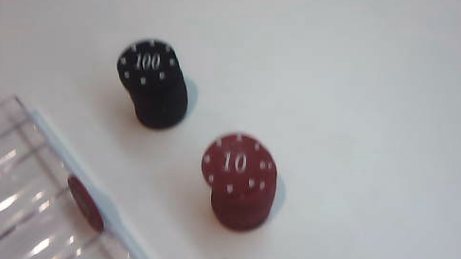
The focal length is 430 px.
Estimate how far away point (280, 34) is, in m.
0.369
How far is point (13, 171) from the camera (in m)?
0.299
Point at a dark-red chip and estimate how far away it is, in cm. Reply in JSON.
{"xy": [239, 167], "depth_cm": 24.3}
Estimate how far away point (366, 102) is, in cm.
32.9
